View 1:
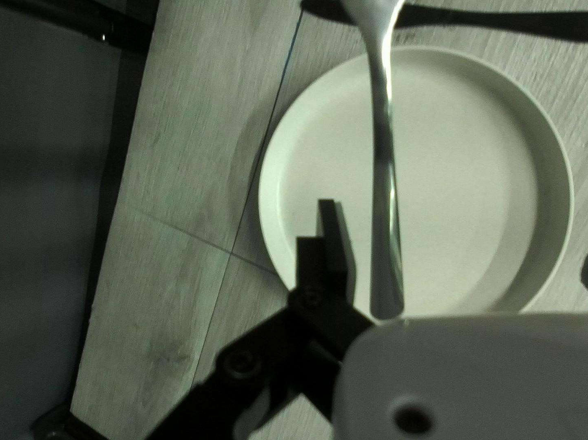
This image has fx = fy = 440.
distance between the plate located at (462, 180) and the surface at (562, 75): 104 mm
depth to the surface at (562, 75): 333 mm
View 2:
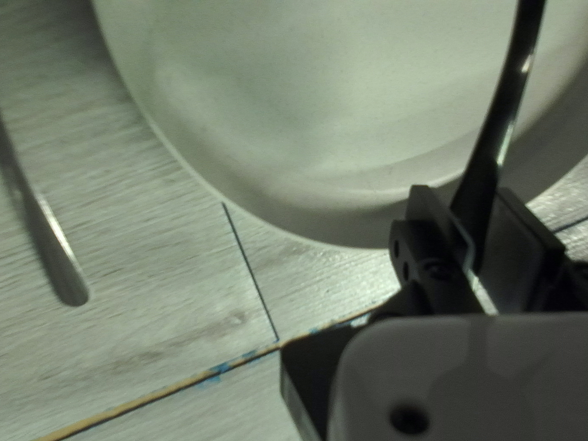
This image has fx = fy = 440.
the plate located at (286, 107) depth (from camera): 195 mm
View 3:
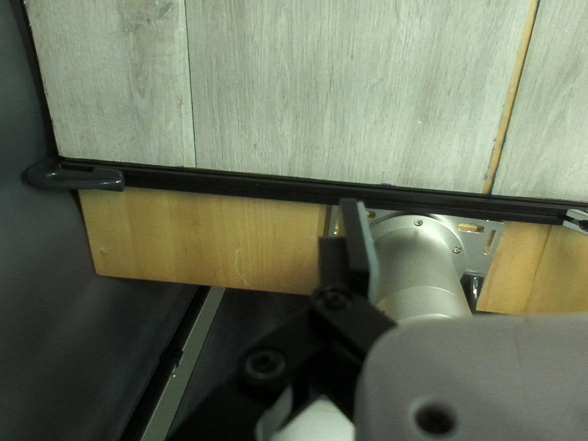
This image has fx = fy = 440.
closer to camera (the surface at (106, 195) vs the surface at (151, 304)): The surface at (106, 195)
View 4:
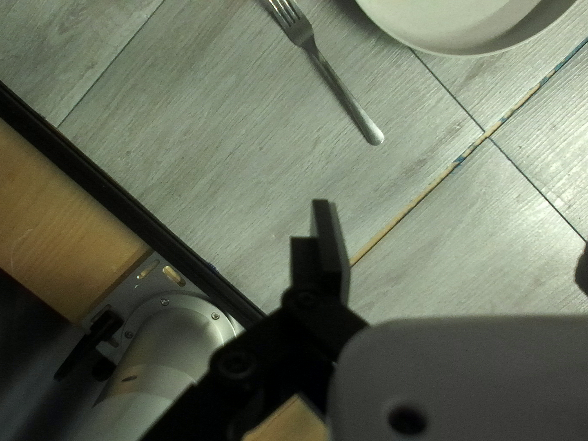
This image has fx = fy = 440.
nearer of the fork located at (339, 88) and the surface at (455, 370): The surface at (455, 370)
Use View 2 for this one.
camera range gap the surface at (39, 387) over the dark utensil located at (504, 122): 72 mm
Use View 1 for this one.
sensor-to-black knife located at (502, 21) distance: 342 mm
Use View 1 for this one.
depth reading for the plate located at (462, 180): 364 mm
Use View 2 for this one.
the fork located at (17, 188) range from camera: 181 mm
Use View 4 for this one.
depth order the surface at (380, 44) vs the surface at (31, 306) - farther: The surface at (31, 306)
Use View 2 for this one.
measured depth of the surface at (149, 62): 169 mm
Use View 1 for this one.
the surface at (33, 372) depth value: 515 mm
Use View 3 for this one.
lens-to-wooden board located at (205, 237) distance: 526 mm
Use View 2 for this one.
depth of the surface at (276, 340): 248 mm
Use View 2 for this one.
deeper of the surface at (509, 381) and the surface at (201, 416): The surface at (201, 416)
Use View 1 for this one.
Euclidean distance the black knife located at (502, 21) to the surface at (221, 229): 309 mm
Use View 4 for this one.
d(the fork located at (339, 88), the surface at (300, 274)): 335 mm
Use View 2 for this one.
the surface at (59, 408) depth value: 229 mm
